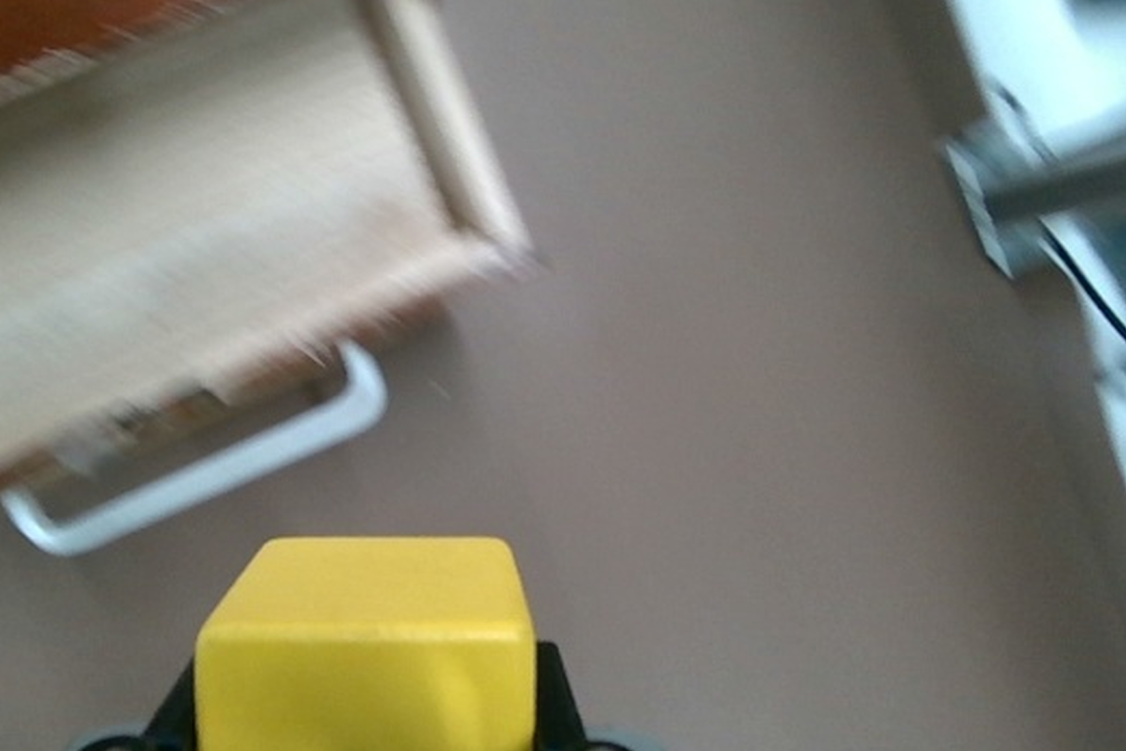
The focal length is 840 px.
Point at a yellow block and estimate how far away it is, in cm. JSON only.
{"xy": [364, 665], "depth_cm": 12.0}
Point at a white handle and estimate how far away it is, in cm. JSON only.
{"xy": [351, 412], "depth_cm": 36.0}
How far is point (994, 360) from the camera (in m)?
0.559
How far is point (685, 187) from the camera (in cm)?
53.6
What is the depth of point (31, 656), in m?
0.507
